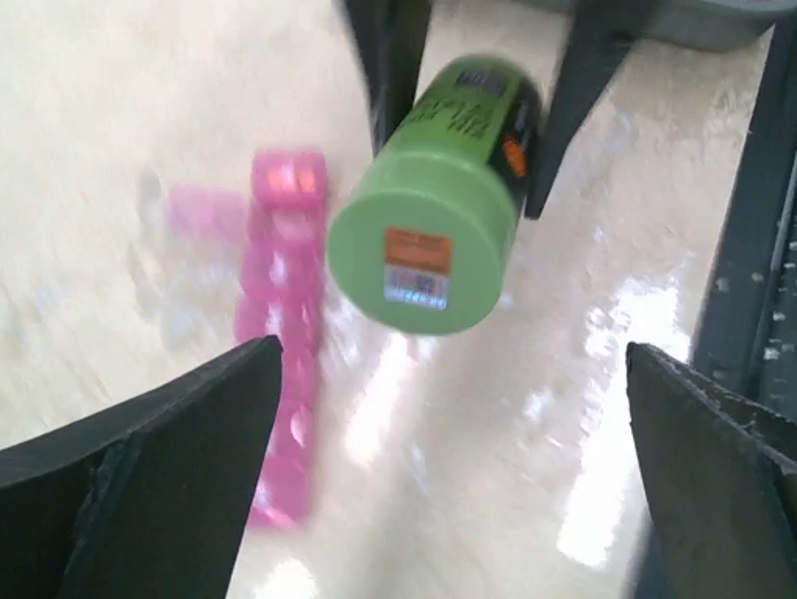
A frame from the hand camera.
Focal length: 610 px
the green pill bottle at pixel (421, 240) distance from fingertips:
3 centimeters.
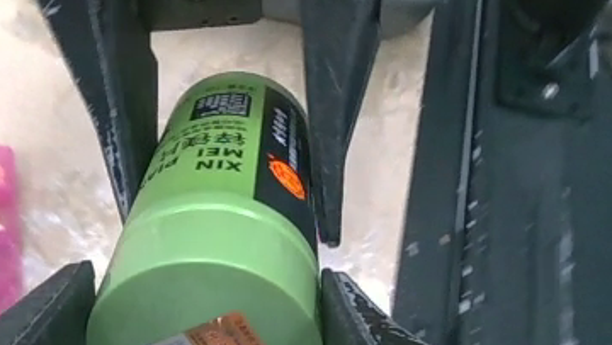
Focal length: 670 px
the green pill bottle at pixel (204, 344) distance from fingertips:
2 centimeters.
